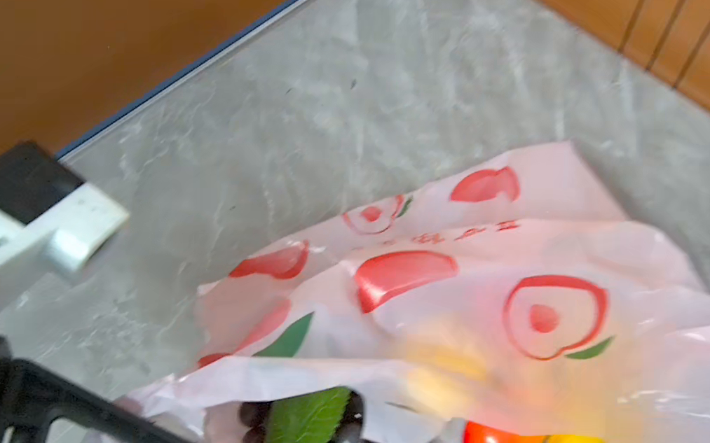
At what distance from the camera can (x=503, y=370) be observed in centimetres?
23.9

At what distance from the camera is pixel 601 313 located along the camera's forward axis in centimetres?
23.4

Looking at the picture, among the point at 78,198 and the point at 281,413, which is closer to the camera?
the point at 78,198

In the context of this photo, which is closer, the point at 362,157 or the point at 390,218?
the point at 390,218

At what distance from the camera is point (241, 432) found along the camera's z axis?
1.082 feet

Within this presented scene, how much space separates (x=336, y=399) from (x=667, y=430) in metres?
0.178

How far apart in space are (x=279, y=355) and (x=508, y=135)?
1.109 ft

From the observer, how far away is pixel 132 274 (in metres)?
0.447

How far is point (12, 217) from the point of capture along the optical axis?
210mm

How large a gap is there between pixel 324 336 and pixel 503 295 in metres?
0.095

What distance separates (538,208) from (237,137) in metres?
0.310

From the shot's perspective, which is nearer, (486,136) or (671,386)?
(671,386)

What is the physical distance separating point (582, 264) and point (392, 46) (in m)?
0.379

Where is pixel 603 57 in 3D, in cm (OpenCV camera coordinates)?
(27.6, -17.0, 50.4)

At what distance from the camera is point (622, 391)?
0.221m

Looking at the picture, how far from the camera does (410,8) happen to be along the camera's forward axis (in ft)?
1.892

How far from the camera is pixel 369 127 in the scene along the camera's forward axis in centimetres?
49.6

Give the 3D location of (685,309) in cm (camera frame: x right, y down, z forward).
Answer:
(17.6, 4.3, 22.0)

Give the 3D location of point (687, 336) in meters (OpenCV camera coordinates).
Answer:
(0.173, 0.055, 0.213)

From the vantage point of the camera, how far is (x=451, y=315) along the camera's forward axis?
24.5 cm

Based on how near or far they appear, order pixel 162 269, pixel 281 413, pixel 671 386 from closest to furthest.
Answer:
pixel 671 386 < pixel 281 413 < pixel 162 269

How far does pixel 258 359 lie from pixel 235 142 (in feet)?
1.069

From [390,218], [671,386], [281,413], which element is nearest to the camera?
[671,386]
